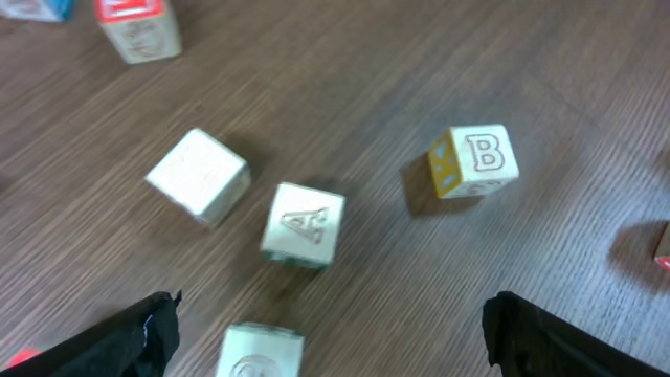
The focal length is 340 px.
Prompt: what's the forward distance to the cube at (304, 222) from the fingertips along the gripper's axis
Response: About 5.3 cm

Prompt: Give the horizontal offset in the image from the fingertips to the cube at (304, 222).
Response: Left: 1.3 cm

